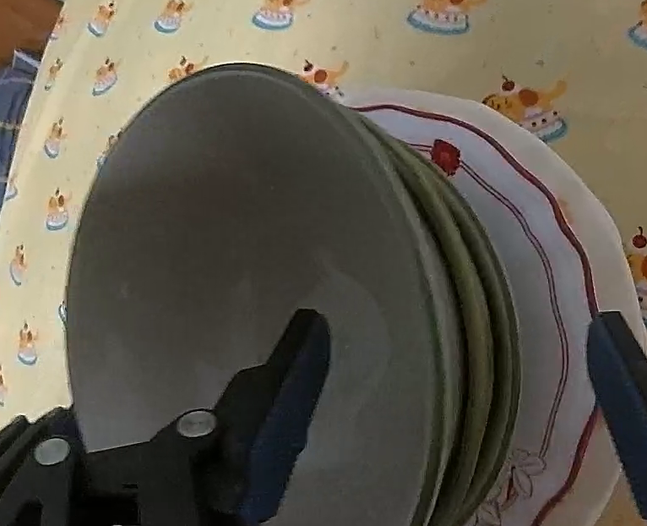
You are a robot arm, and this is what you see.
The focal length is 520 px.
<question>Estimate depth: the spot at pixel (296, 431). Use cm. Format: JSON</question>
<answer>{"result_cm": 9.8}</answer>
<question>How far away from the viewer does the spot at pixel (481, 175) sit (cm)? Format: JSON</question>
<answer>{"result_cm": 16.3}</answer>
<question>What's the distance to the spot at pixel (196, 441) from the camera position (cm)? Format: JSON</question>
<answer>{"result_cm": 8.1}</answer>
